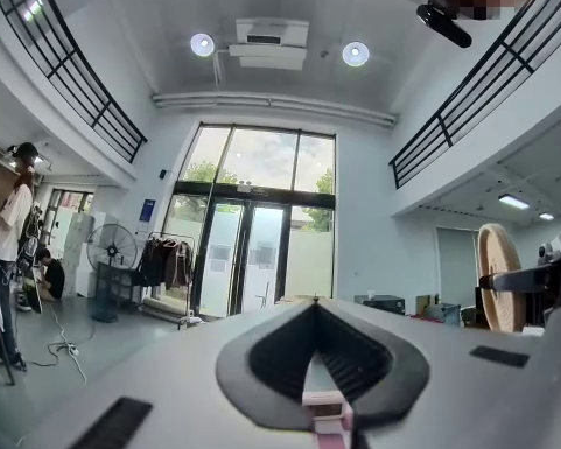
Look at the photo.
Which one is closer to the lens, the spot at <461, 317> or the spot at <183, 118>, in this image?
the spot at <461, 317>

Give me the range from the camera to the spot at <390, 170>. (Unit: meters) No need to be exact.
3.3 m

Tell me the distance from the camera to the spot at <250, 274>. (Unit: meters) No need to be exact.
3.2 m

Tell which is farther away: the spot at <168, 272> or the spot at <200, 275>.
the spot at <200, 275>

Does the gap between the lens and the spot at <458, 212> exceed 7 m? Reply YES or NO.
NO

